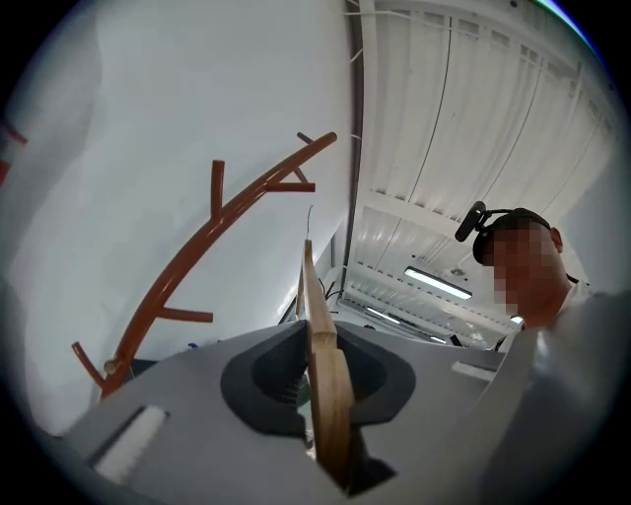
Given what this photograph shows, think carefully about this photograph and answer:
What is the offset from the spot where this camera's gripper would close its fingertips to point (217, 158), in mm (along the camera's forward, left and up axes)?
(263, 317, 345)

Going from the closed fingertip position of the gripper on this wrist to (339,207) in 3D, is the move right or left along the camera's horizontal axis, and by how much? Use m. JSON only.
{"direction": "right", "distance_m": 0.251}

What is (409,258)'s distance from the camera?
215.9 centimetres

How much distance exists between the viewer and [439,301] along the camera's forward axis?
8.245 feet

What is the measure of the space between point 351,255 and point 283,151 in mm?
2366

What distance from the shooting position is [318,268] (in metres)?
2.461

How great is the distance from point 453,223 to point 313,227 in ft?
5.031

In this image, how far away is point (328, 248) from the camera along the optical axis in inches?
97.86

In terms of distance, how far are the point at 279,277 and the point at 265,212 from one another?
1.707ft

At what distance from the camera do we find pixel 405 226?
1.761m

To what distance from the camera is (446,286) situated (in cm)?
168.8

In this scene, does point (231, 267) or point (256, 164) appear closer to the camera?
point (256, 164)

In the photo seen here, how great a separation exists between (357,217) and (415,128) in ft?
3.851

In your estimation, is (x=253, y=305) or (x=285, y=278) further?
(x=285, y=278)

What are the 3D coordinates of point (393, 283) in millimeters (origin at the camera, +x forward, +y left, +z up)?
(2940, -1664, -697)

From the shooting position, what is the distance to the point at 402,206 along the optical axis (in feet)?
4.904

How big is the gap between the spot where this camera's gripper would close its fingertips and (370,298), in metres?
4.561

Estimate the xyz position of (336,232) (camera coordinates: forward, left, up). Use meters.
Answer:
(2.226, -0.313, 0.284)

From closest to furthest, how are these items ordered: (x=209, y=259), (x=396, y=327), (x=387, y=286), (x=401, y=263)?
(x=209, y=259) → (x=401, y=263) → (x=387, y=286) → (x=396, y=327)

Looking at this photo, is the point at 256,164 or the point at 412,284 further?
the point at 412,284

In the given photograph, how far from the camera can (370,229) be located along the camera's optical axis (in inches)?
85.03

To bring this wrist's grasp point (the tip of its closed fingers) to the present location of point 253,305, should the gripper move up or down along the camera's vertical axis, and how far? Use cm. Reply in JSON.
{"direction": "down", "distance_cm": 28.8}

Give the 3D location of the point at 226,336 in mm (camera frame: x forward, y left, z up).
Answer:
(709, 512, -491)

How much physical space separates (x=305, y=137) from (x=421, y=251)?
7.280ft

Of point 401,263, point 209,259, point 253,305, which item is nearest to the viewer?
point 209,259

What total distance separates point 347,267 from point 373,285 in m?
0.977

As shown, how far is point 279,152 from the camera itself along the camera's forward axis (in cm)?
57.8
